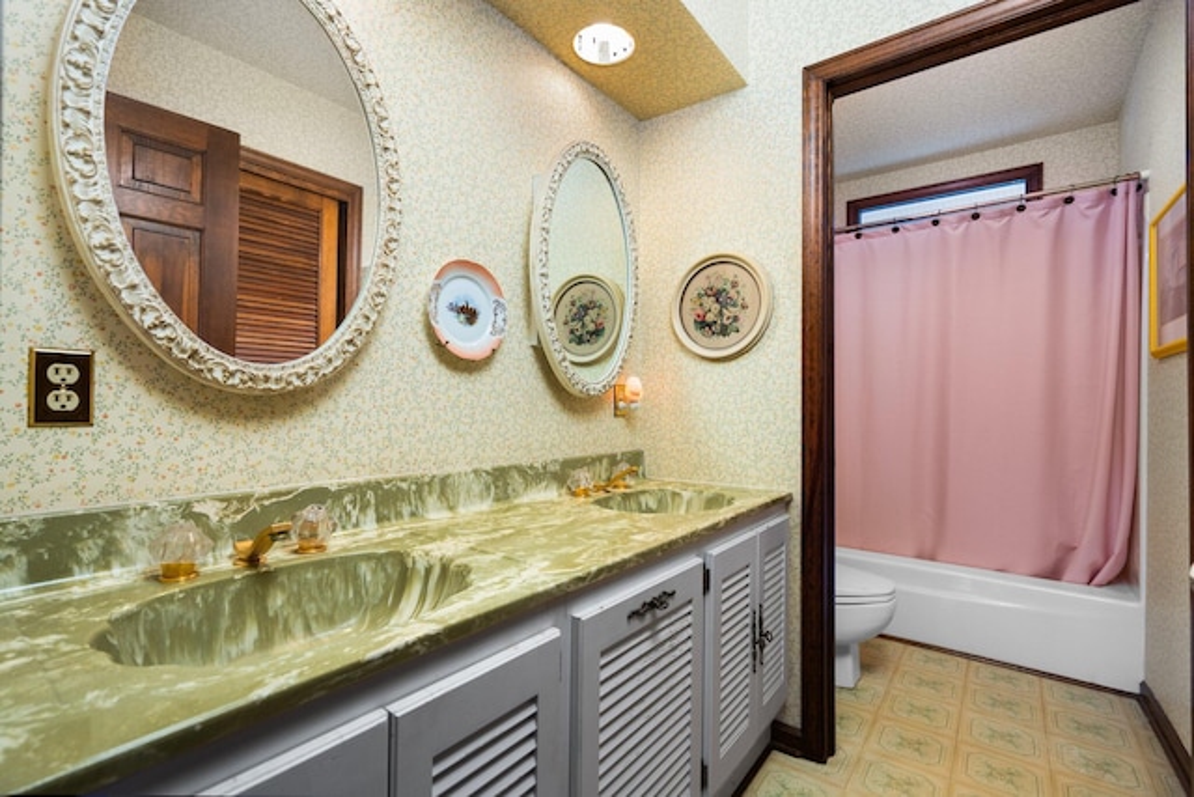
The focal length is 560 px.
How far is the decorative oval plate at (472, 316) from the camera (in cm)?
155.2
